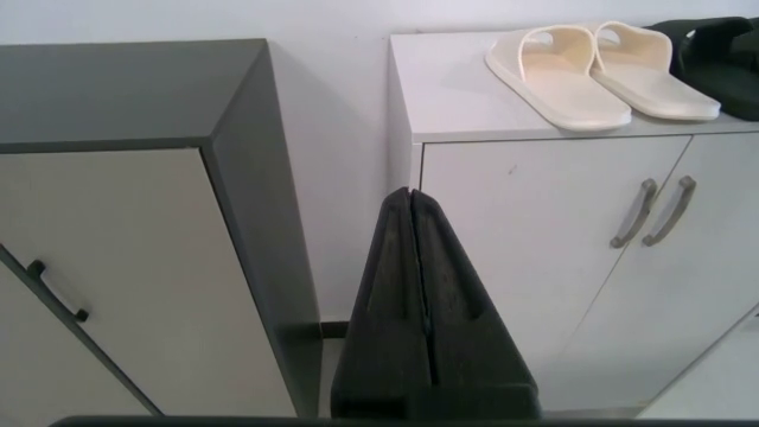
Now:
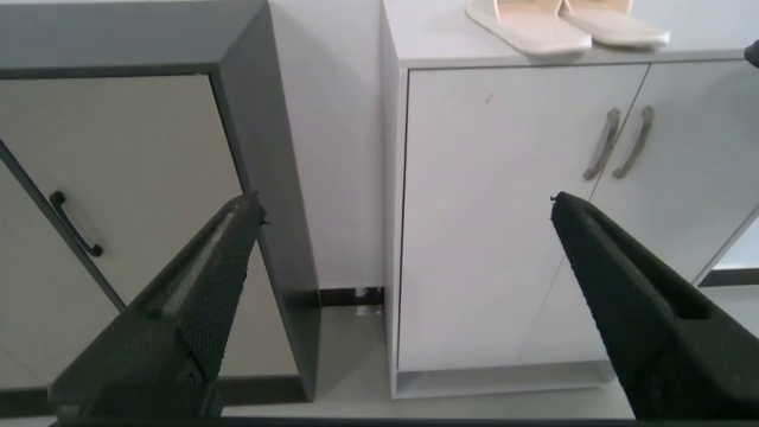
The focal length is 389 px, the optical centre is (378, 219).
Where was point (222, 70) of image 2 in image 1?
[214, 142]
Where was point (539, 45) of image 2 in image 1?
[572, 120]
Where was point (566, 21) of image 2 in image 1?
[599, 84]
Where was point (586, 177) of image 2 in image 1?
[613, 245]
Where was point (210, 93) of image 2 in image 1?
[201, 166]
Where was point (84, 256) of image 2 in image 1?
[70, 322]
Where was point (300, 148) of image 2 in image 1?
[301, 188]
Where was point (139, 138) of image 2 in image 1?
[124, 210]
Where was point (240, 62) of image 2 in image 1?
[235, 123]
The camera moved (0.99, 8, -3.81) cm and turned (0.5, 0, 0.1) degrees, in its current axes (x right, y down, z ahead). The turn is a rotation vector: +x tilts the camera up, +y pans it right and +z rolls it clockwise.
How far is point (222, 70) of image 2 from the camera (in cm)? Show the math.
In image 1: (214, 142)
Lens distortion: small
Corrected for the turn = (214, 142) rotated by (-0.5, 0, -0.1) degrees = (214, 146)
Disparity in y = 146 - 70 = 76 px
Pixels from centre = 146 - 219 = -73 px
Depth = (focal length * move down - pixels from centre * move ahead) / disparity = (389 * 8 - (-73) * (-3.81)) / 76 = (3112 - 278.13) / 76 = 2833.87 / 76 = 37.3 cm
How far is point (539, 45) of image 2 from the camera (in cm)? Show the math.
In image 1: (572, 120)
Lens distortion: small
Corrected for the turn = (572, 120) rotated by (-0.5, 0, -0.1) degrees = (571, 123)
Disparity in y = 123 - 45 = 78 px
Pixels from centre = 123 - 219 = -96 px
Depth = (focal length * move down - pixels from centre * move ahead) / disparity = (389 * 8 - (-96) * (-3.81)) / 78 = (3112 - 365.76) / 78 = 2746.24 / 78 = 35.2 cm
